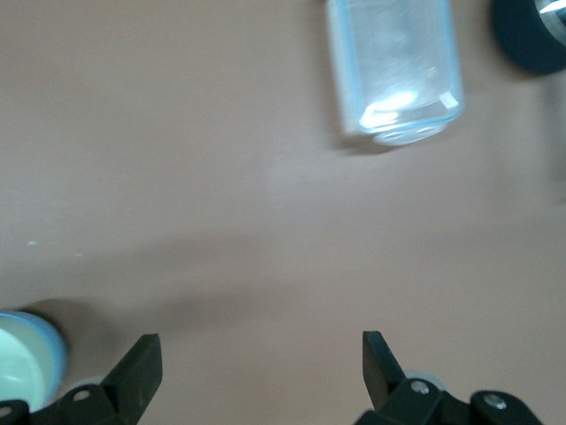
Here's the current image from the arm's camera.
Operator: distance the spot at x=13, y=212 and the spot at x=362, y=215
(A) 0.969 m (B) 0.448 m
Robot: B
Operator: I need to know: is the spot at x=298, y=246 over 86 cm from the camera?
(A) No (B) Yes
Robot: A
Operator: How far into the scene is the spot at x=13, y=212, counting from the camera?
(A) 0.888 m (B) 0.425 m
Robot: B
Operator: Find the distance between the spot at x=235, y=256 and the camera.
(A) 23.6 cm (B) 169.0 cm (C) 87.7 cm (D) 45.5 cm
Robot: D
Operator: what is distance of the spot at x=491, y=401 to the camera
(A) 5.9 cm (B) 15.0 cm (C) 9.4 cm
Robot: C
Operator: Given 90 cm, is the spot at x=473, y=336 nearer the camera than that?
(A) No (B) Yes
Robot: B
